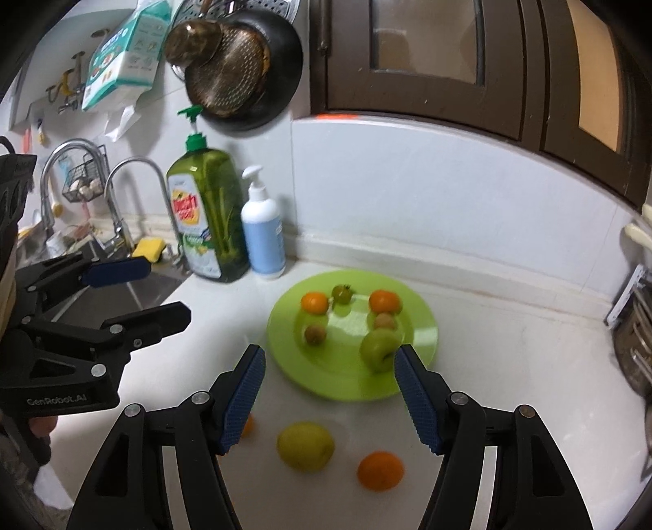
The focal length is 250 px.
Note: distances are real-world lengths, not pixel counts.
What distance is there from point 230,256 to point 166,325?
290 millimetres

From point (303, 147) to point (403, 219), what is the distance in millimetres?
195

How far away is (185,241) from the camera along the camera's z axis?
1.217 ft

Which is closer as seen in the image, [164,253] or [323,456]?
[323,456]

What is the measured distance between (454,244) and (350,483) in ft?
1.20

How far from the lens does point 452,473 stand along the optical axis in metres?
0.04

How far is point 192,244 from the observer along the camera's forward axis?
36.6 cm

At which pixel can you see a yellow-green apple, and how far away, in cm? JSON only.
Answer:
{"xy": [305, 446], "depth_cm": 17.6}

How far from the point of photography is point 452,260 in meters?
0.38

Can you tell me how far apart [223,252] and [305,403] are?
26.1 cm

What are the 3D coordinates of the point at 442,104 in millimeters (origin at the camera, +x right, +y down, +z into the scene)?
(181, -280, 299)

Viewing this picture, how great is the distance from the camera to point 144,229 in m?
0.58

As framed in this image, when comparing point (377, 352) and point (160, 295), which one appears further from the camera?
point (160, 295)

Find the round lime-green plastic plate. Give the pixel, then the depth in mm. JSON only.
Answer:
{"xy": [424, 325], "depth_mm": 317}

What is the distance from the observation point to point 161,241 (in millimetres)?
511

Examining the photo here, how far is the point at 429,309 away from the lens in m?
0.33

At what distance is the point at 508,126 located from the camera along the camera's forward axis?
0.901ft

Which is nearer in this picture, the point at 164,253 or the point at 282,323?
the point at 282,323

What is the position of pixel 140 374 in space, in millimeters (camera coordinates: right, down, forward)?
(-263, 131, 258)
